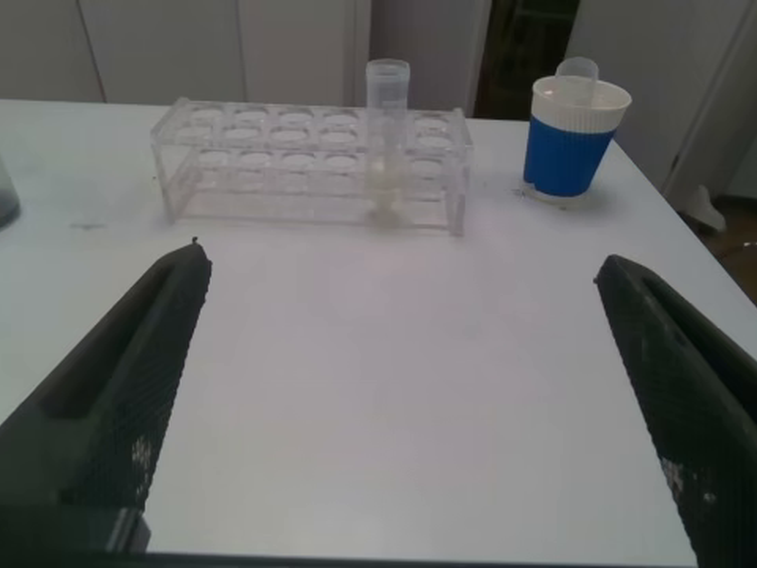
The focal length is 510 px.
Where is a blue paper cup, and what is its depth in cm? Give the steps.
Location: (573, 127)
Opposite edges: (528, 134), (608, 143)
Size in pixels = √((608 − 528)² + (143 − 134)²) = 81 px
True size ≈ 6.4 cm
Distance = focal length × true size / size in pixels = 510 × 6.4 / 81 = 40.3 cm
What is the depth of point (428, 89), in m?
1.24
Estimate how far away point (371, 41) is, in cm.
122.0
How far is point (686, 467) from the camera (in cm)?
8.5
